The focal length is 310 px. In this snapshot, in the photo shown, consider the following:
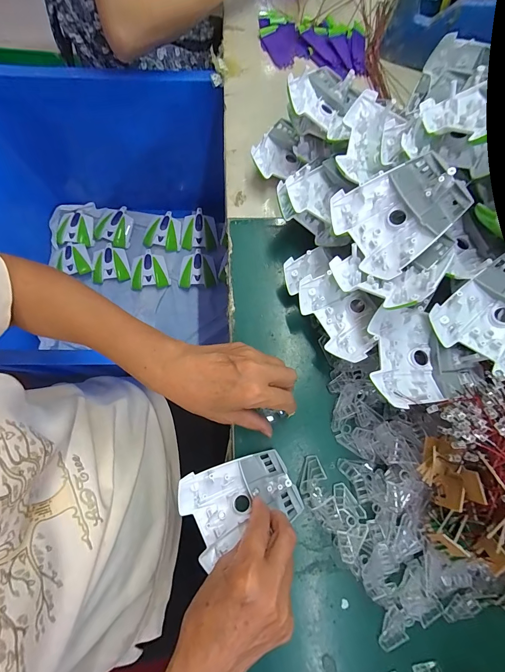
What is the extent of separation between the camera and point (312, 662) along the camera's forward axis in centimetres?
29.2

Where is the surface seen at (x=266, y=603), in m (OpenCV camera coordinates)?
(0.010, 0.196, 0.226)

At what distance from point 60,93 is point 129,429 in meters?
0.578

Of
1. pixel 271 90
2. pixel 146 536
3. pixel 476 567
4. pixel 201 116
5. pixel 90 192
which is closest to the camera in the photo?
pixel 476 567

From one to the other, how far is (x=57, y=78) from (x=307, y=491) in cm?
71.7

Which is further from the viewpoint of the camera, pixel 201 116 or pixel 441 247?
pixel 201 116

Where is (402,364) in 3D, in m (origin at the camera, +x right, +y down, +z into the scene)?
(0.149, 0.028, 0.308)

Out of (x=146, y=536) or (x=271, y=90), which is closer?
(x=146, y=536)

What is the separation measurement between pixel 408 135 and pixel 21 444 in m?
0.438

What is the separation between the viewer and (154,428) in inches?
16.56

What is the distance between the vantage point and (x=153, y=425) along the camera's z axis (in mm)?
422

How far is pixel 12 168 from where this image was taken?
65.5 centimetres

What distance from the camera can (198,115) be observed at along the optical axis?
1.955ft

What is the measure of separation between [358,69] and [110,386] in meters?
0.610

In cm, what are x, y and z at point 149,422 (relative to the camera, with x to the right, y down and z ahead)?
(-13.9, 11.7, 41.9)

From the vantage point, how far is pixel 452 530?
0.270 meters

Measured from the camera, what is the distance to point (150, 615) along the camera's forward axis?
0.374 m

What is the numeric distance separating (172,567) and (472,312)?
468 millimetres

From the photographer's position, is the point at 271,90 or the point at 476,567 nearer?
the point at 476,567

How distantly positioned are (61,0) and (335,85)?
0.487 metres

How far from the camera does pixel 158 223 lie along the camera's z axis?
792mm

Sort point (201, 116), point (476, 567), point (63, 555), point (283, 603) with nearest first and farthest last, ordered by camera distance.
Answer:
1. point (283, 603)
2. point (63, 555)
3. point (476, 567)
4. point (201, 116)

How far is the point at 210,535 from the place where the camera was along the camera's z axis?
11.91 inches
